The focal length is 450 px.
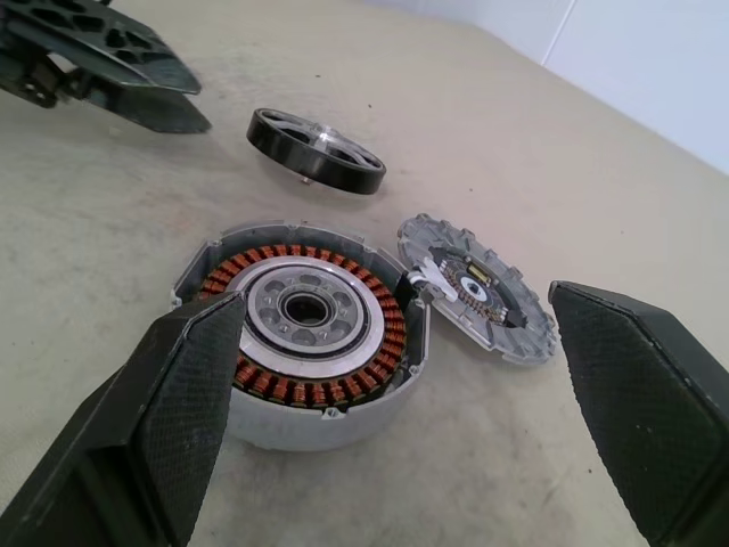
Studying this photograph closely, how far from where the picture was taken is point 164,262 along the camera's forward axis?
0.528 feet

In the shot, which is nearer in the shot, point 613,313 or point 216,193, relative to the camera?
point 613,313

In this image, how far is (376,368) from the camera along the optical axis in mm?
129

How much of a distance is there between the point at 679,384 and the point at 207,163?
19.6 centimetres

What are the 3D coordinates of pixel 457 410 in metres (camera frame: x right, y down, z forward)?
(0.032, 0.044, 0.149)

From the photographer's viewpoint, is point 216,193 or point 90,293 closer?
point 90,293

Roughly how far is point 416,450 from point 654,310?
8.2cm

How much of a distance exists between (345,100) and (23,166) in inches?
8.43

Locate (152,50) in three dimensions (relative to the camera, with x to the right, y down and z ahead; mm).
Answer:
(-87, -96, 187)

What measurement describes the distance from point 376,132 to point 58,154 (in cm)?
18.5

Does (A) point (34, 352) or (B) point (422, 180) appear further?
(B) point (422, 180)

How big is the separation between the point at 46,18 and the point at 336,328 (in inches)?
5.97

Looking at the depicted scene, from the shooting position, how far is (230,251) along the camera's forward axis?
150 mm

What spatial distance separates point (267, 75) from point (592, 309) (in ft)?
0.99

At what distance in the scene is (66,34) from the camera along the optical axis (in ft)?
0.52

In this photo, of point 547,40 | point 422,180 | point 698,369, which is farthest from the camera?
point 547,40

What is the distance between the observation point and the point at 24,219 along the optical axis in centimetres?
15.7

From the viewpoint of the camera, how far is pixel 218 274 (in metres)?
0.14

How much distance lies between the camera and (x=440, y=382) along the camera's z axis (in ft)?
0.51

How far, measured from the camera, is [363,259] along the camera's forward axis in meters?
0.17

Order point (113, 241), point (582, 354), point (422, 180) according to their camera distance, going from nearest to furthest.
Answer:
point (582, 354) → point (113, 241) → point (422, 180)

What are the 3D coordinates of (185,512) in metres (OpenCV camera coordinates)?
(-0.027, 0.036, 0.068)

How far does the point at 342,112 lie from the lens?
1.013 feet
